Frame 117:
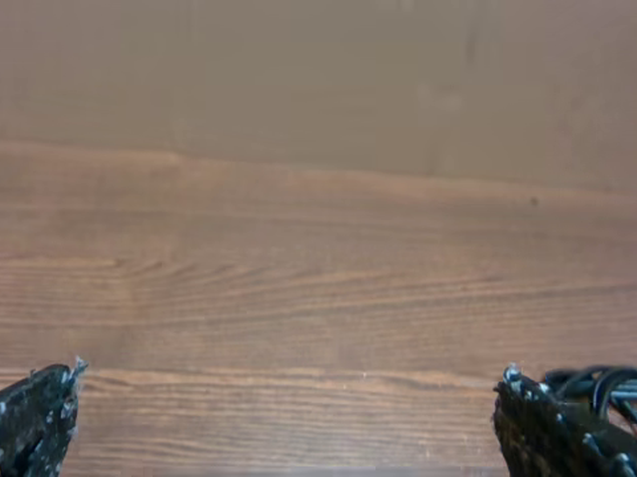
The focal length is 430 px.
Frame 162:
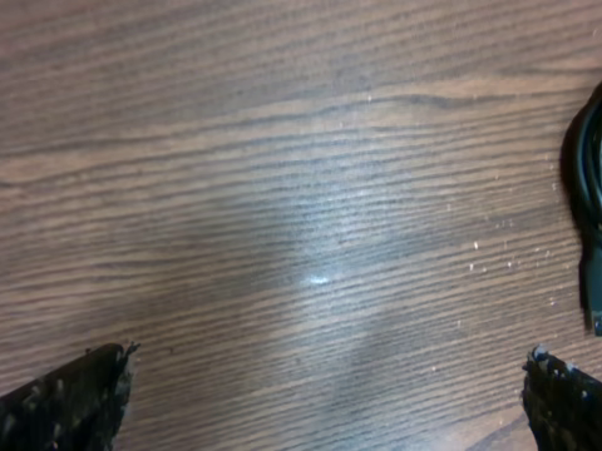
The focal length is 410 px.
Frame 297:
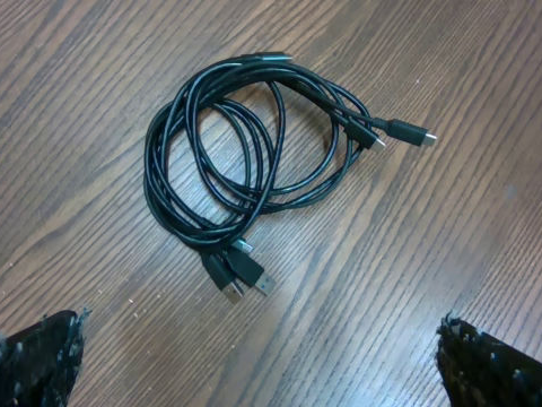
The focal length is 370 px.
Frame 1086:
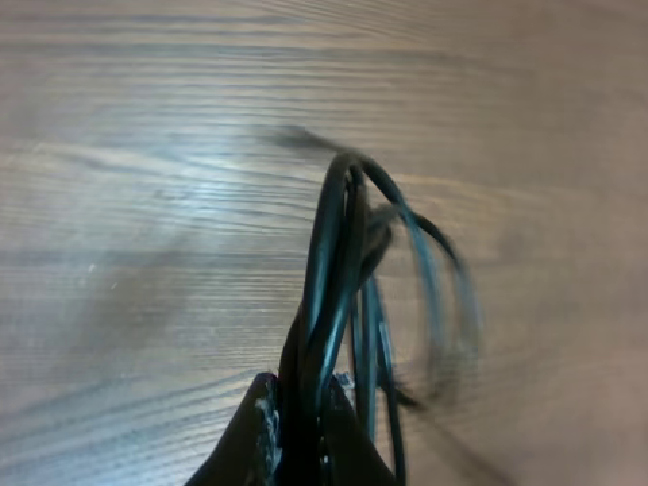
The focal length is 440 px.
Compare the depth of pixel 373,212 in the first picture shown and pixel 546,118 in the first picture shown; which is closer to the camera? Pixel 373,212 in the first picture shown
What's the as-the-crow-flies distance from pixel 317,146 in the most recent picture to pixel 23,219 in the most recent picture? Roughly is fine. 22 centimetres
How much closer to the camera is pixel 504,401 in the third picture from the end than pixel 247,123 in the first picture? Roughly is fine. 40 centimetres
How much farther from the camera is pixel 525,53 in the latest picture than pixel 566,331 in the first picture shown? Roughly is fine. 6 centimetres
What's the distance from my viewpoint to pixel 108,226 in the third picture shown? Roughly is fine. 27 centimetres
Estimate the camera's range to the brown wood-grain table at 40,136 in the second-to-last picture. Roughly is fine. 27 centimetres
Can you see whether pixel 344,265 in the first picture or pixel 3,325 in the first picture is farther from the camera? Pixel 344,265 in the first picture
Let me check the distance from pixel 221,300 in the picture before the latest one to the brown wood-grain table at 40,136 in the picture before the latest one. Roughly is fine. 18 centimetres
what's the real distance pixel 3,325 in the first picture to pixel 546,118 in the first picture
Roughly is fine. 70 centimetres
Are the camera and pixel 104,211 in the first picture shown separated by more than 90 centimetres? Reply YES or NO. NO
